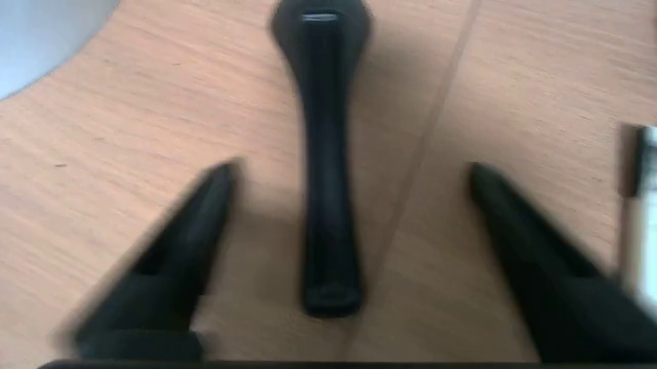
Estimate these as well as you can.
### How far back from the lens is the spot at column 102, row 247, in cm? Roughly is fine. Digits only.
15

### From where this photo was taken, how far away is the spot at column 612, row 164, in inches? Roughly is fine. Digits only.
6

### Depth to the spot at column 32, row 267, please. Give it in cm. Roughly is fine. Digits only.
14

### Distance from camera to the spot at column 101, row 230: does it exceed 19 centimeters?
no

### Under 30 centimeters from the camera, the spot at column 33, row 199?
yes

